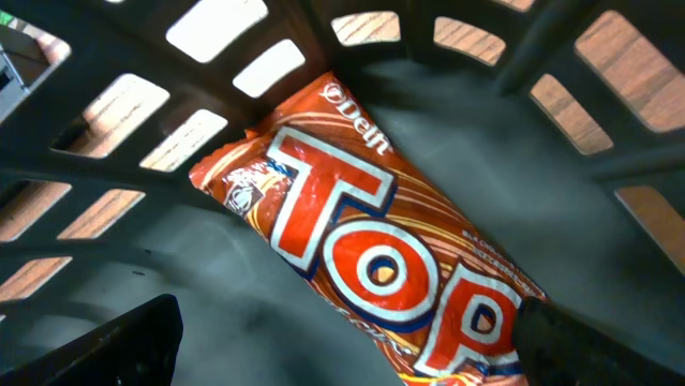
[request] Which object lies further away from the lens, the point at (232, 181) or the point at (197, 253)? Tell me briefly.
[reply] Probably the point at (197, 253).
[request] Determine whether the point at (332, 64) or the point at (278, 26) is closer to the camera. Tell me briefly.
[reply] I'd say the point at (278, 26).
[request] Range to the point at (160, 124)? (Unit: millimeters) Tell me briefly.
[reply] It's roughly 88 mm from the lens.
[request] Let me know the depth of the point at (655, 260). (Unit: millimeters) Tell me briefly.
[reply] It's 95 mm away.
[request] The point at (568, 178) — depth? (Unit: millimeters) Tell me briefly.
[reply] The camera is 100 mm from the point at (568, 178).
